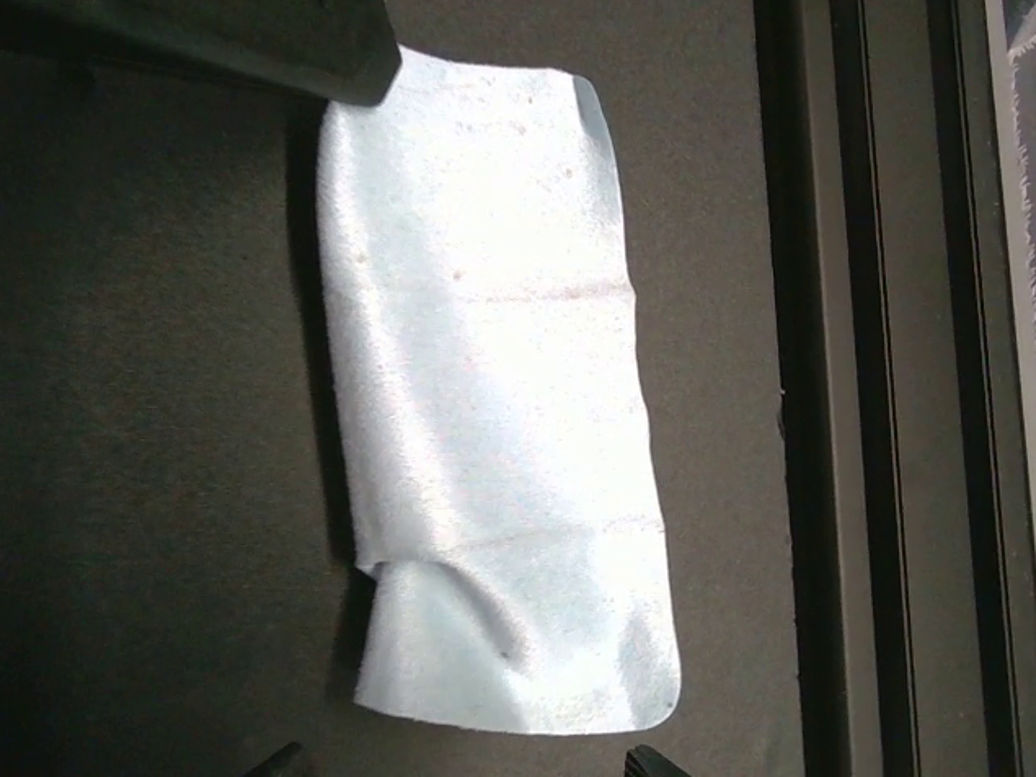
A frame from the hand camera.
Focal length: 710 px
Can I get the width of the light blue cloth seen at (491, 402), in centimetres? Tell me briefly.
Width-wise, the light blue cloth seen at (491, 402) comes in at 6.3cm.
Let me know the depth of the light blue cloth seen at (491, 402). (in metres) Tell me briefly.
Measured from the camera, the light blue cloth seen at (491, 402) is 0.139m away.
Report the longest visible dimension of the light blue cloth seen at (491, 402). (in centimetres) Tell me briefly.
Measured along its longest side, the light blue cloth seen at (491, 402) is about 13.0cm.
